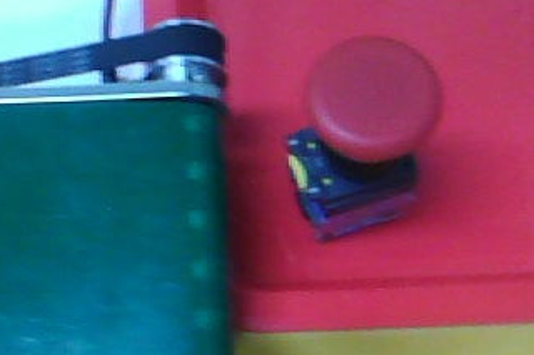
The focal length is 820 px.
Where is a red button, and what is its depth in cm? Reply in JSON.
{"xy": [374, 89], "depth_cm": 23.3}
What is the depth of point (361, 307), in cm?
26.3
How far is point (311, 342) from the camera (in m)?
0.281
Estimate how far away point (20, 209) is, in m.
0.241
